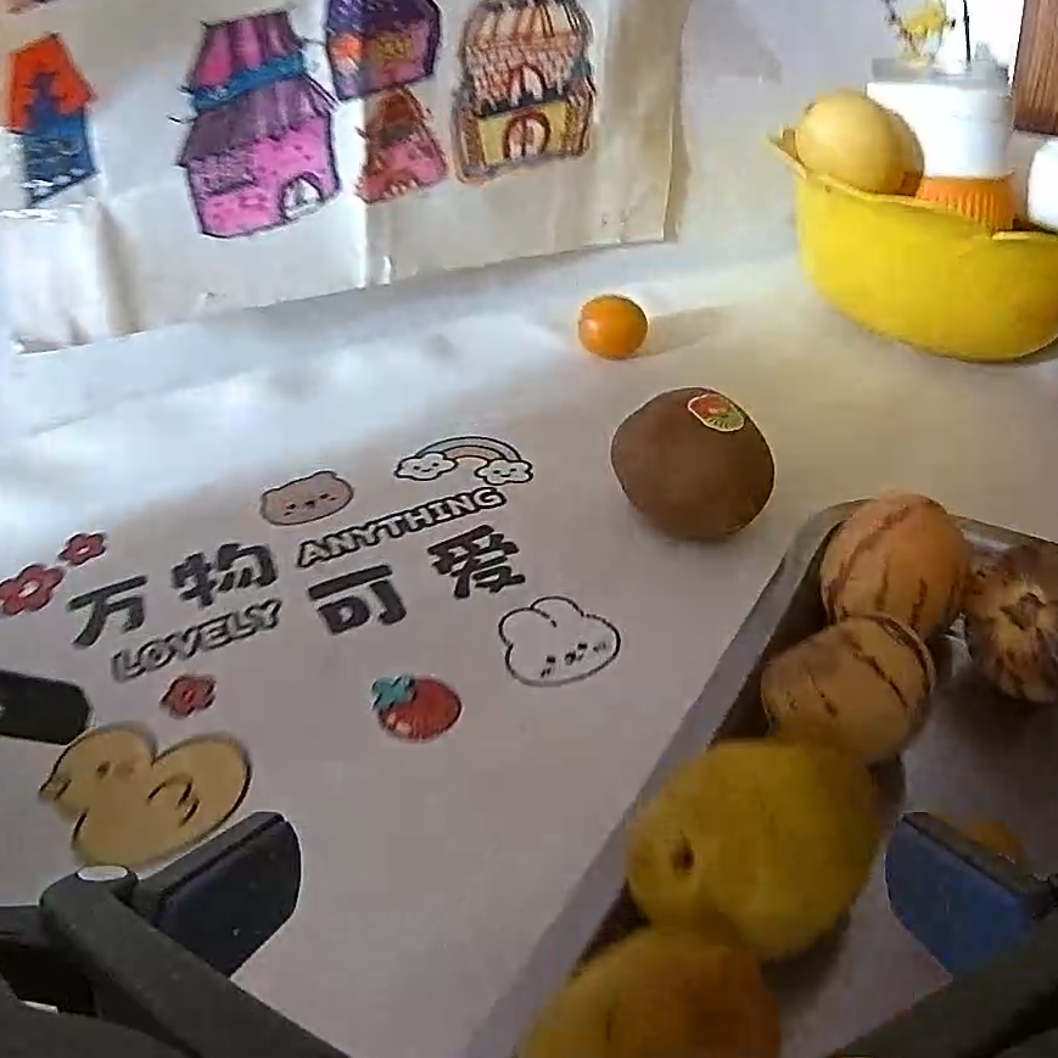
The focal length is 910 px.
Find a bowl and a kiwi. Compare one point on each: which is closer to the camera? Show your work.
Bowl: pixel (936, 281), depth: about 41.6 cm
Kiwi: pixel (693, 469), depth: about 32.4 cm
Depths: 32.4 < 41.6
Closer to the camera: kiwi
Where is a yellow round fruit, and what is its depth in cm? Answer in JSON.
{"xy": [849, 139], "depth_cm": 39.0}
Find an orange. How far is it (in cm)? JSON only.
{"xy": [613, 325], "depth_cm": 44.1}
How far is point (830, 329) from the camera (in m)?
0.490
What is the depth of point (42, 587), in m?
0.320
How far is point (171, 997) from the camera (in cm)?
6.4
